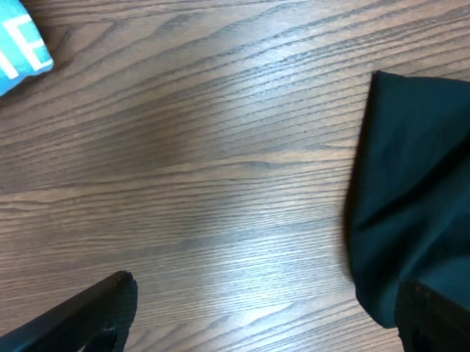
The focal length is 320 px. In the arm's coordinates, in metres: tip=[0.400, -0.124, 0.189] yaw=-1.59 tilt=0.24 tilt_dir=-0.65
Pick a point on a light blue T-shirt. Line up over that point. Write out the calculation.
Light blue T-shirt: at (0, 50)
Where the gripper would land: (236, 157)
Error right in the picture ≈ -0.139 m
Error up in the picture ≈ 0.078 m
Picture right, in the arm's axes = (cos(yaw), sin(yaw)) = (cos(-1.59), sin(-1.59)) = (-0.019, -1.000)
Picture up, in the arm's axes = (-sin(yaw), cos(yaw)) = (1.000, -0.019)
Move = error right · picture right + error up · picture up = -0.139 · (-0.019, -1.000) + 0.078 · (1.000, -0.019) = (0.081, 0.138) m
New position = tip + move = (0.400, -0.124) + (0.081, 0.138) = (0.481, 0.014) m
Length of the move = √(0.081² + 0.138²) = 0.160 m
Lined up before the move (within 0.02 m)? 0.160 ≥ 0.02, so no
